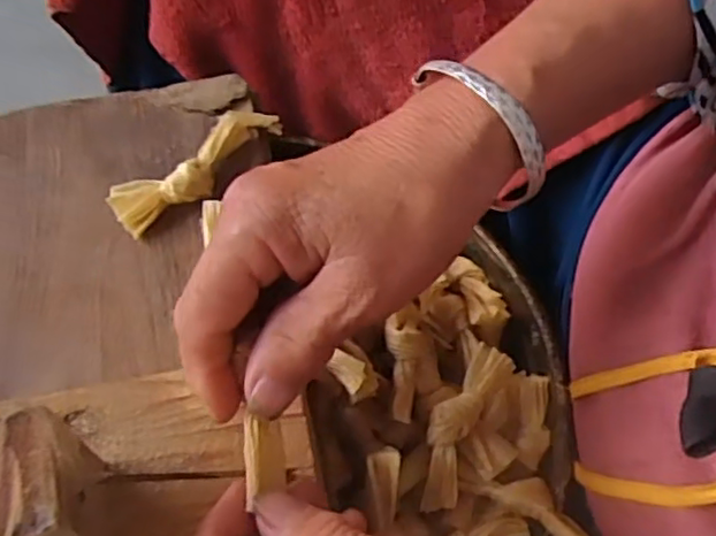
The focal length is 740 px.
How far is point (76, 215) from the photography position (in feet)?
1.191

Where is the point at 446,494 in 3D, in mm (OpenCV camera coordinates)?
(40, 103, 339)

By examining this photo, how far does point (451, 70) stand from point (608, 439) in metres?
0.172

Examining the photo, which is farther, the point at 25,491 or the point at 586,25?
the point at 586,25

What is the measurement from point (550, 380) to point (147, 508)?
0.193 meters

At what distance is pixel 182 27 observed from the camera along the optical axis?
40.0 centimetres

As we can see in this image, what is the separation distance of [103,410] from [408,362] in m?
0.138

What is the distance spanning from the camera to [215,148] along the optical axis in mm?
366

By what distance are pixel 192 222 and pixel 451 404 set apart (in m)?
0.152

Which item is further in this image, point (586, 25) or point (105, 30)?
point (105, 30)

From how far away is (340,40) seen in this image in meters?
0.385

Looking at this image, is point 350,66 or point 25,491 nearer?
point 25,491

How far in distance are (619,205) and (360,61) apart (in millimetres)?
151

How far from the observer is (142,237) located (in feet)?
1.176

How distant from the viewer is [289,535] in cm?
23.2

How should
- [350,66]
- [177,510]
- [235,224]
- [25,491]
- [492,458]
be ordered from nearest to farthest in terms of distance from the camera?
[25,491] → [235,224] → [177,510] → [492,458] → [350,66]

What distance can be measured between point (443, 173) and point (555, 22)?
7.6 centimetres

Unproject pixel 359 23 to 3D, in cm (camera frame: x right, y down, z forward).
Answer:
(0.1, -12.2, 37.0)

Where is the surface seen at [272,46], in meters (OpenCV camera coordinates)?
(-0.047, -0.122, 0.406)

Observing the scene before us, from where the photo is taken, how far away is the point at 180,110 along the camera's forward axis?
38.7 cm

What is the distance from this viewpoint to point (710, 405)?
0.248m

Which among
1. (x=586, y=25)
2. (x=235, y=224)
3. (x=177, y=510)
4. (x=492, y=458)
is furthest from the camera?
(x=492, y=458)

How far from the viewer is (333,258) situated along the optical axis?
0.777ft
